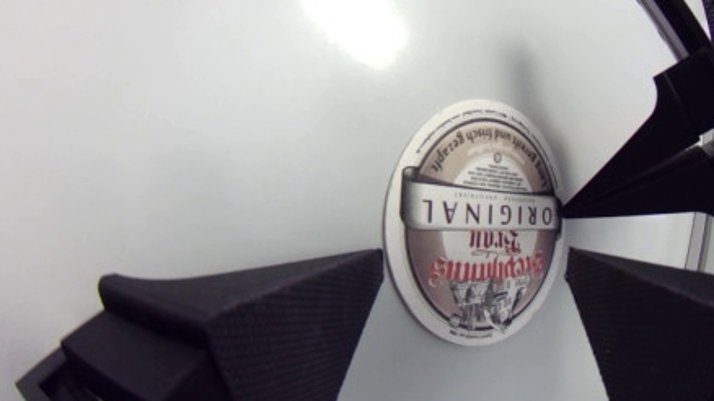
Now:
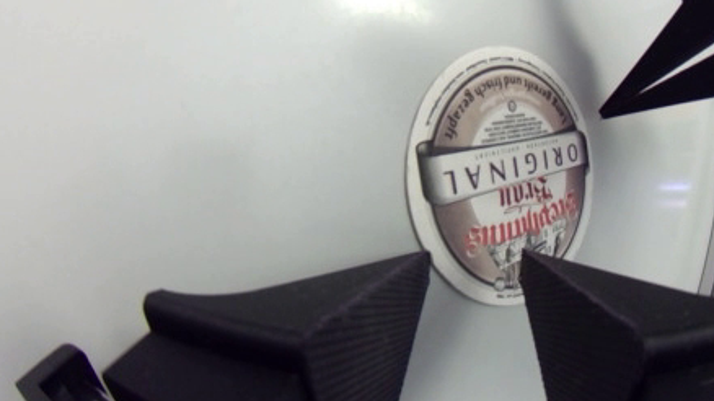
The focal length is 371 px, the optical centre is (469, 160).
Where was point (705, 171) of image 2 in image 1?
hidden
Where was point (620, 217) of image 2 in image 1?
hidden
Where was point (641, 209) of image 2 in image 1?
hidden
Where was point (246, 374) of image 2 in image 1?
on the gripper
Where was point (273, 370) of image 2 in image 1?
on the gripper
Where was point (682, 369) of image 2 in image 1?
on the gripper
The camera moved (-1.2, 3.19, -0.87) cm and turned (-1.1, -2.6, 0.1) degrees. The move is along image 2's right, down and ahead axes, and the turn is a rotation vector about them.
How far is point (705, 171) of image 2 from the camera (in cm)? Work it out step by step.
Same point in image 1: hidden, so can't triangulate
Depth by eye ~ 31.8 cm
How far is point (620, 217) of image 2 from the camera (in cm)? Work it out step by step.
Same point in image 1: hidden, so can't triangulate
Depth by eye ~ 19.8 cm
